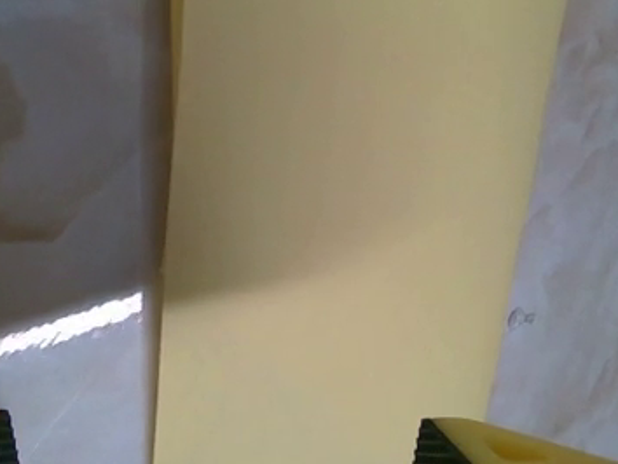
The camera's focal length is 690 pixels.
<question>the depth at the surface at (107, 435)?
(A) 0.437 meters
(B) 0.885 meters
(C) 0.106 meters
(D) 0.215 meters</question>
<answer>(C)</answer>
<question>Compare the depth of the surface at (145, 175) and the surface at (505, 232); which is closer to the camera?
(A) the surface at (505, 232)
(B) the surface at (145, 175)</question>
<answer>(B)</answer>
<question>distance camera the surface at (201, 260)
(A) 0.522 meters
(B) 1.144 meters
(C) 0.238 meters
(D) 0.109 meters</question>
<answer>(D)</answer>
<question>How far does the surface at (505, 232) sit from the surface at (604, 241)?
(A) 0.058 meters
(B) 0.108 meters</question>
<answer>(A)</answer>
